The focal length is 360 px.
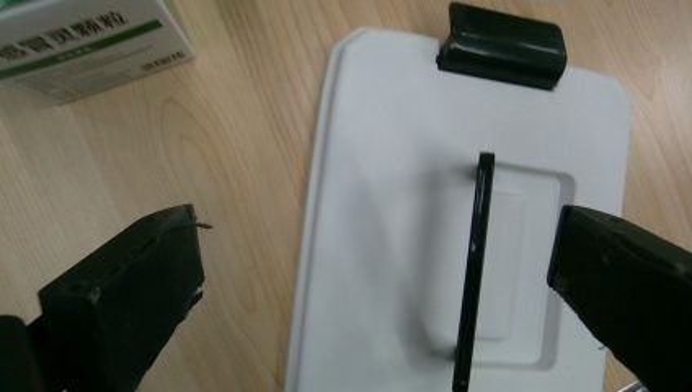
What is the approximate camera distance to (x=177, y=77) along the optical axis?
7.55 inches

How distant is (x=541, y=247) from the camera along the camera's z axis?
199 mm

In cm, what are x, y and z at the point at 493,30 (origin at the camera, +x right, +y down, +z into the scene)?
(7.6, -8.5, 18.1)

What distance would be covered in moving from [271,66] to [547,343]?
22.0 centimetres

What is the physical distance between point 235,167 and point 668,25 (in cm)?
29.7

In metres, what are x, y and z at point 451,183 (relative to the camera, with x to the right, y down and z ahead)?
(0.056, -0.006, 0.186)

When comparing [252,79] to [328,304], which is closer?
[328,304]

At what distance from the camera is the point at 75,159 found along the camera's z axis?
0.18 meters

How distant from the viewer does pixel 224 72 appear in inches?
7.69

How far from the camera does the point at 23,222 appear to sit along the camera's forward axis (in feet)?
0.59

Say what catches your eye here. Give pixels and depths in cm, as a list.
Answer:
- thin black handle (474,270): 15.0 cm
- flat white lid (384,154): 18.0 cm
- black clip (500,44): 18.0 cm

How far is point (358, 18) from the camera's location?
0.678 ft

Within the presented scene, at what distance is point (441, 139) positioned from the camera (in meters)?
0.18

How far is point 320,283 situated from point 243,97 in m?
0.11

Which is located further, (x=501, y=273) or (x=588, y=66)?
(x=588, y=66)

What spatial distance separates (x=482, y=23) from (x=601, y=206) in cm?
12.3

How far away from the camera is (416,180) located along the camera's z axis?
18.3 cm

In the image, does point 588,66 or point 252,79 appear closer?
point 252,79
